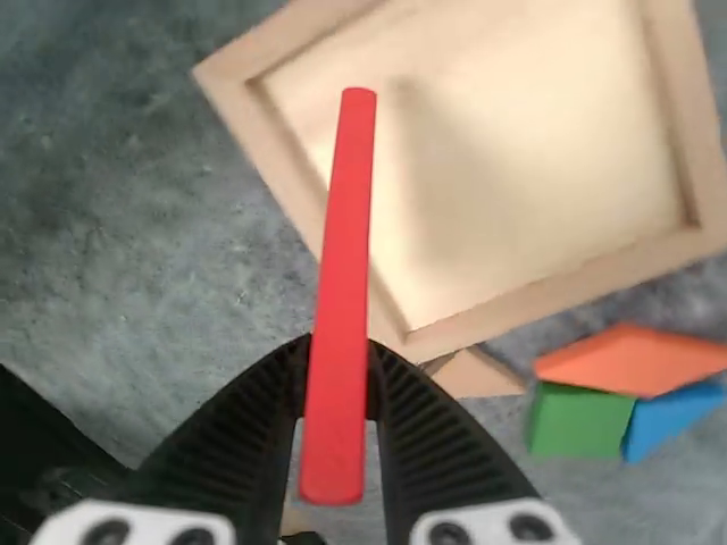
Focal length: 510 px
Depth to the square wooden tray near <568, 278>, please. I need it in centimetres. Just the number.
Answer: 17.4
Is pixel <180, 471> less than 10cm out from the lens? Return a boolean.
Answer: True
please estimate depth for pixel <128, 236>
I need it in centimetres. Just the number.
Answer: 17.9
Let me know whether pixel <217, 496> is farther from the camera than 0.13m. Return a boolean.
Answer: False
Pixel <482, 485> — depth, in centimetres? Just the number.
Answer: 8.5
